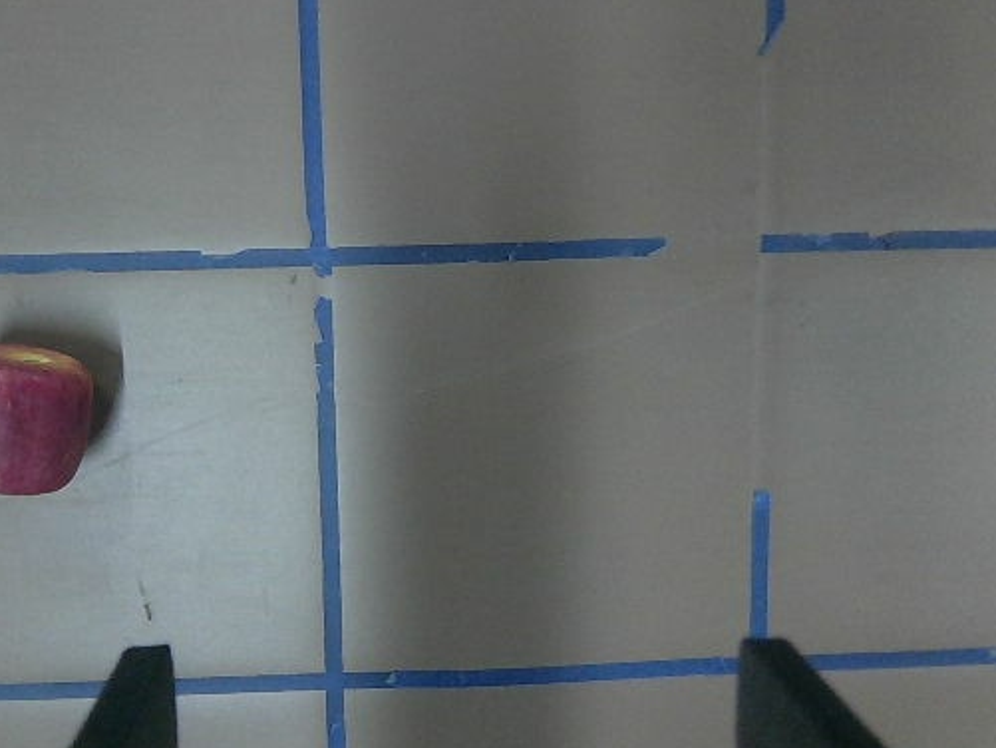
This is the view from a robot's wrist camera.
Q: Give the pixel coordinates of a red apple.
A: x=10, y=422
